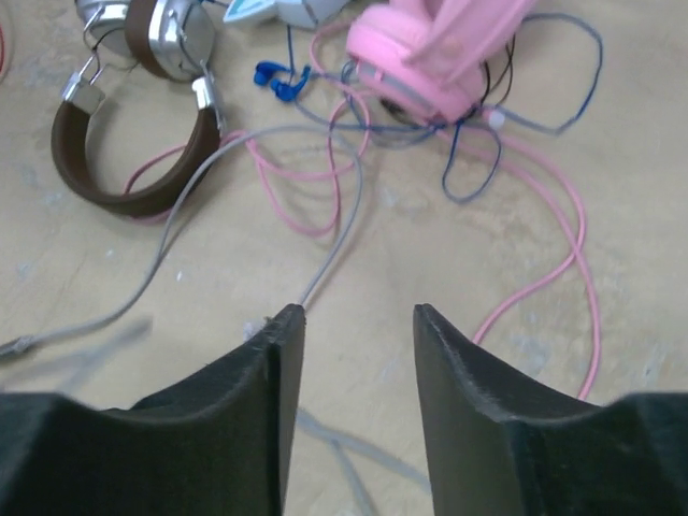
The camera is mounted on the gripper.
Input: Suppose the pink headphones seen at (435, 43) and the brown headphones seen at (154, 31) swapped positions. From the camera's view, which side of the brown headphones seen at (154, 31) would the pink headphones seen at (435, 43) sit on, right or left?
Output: Left
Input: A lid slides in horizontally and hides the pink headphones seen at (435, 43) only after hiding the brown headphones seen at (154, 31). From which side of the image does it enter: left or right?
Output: Left
